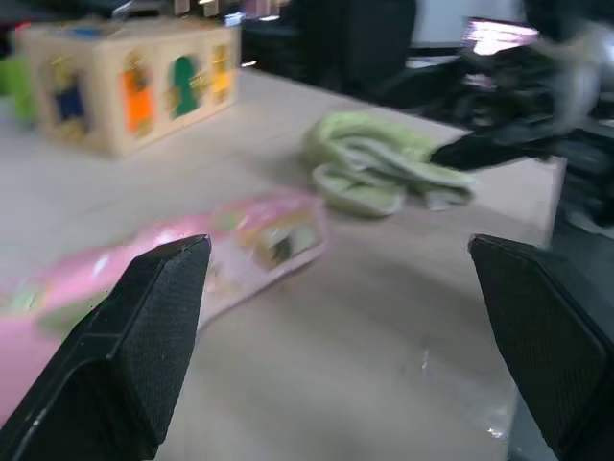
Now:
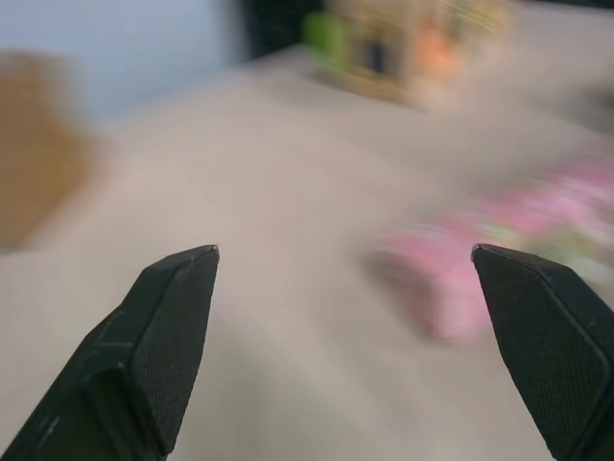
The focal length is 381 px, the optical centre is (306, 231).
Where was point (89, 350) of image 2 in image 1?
on the gripper
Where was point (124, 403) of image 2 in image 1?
on the gripper
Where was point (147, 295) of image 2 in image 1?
on the gripper
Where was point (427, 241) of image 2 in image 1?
out of view
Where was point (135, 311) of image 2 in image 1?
on the gripper
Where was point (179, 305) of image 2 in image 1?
on the gripper
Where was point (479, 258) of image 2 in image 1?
on the gripper
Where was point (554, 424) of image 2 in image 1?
on the gripper
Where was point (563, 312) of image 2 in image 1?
on the gripper
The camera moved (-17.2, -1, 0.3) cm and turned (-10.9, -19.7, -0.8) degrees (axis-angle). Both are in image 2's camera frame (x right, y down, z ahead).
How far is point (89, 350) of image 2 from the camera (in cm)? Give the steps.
Same point in image 1: it moves with the camera, so can't triangulate
Estimated depth ≈ 5.9 cm
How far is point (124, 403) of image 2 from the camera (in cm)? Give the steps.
Same point in image 1: it moves with the camera, so can't triangulate
Estimated depth ≈ 5.9 cm
